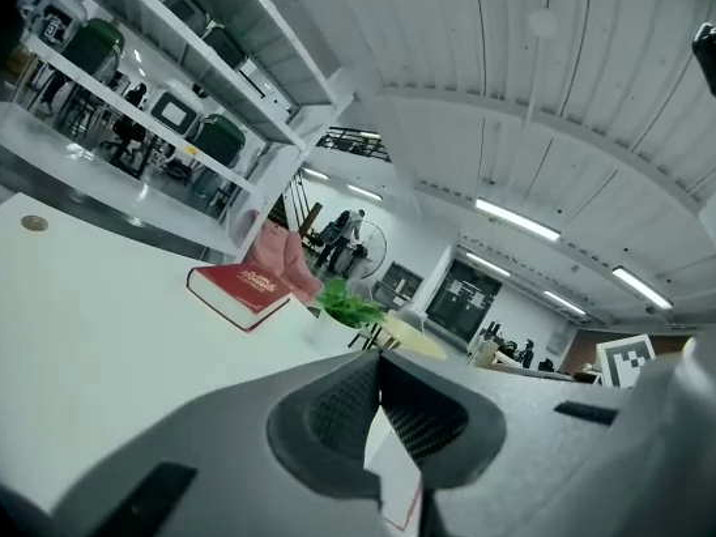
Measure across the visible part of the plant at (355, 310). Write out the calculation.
Real span: about 13.9 cm
Edge pixels: (325, 288), (372, 323)
Apparent span = sqrt((372 - 325)^2 + (323 - 288)^2) = 59 px
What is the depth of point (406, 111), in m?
2.195
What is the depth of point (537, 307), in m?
4.006
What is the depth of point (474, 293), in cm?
456.2
